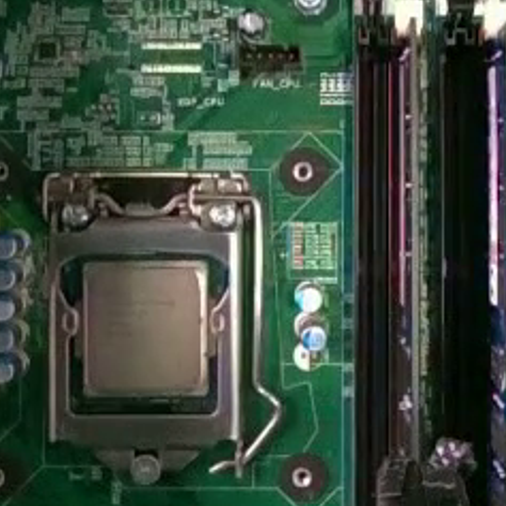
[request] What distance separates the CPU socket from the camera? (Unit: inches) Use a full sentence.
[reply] The CPU socket appears at a camera distance of 8.0in.
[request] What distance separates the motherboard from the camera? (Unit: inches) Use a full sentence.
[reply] The motherboard appears at a camera distance of 8.3in.
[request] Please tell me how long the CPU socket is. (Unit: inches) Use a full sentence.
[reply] Lengthwise, the CPU socket comes in at around 2.9in.
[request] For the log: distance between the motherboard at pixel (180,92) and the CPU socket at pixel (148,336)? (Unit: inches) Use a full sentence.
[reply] distance from the motherboard to the CPU socket is roughly 2.4in
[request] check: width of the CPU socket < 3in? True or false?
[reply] true
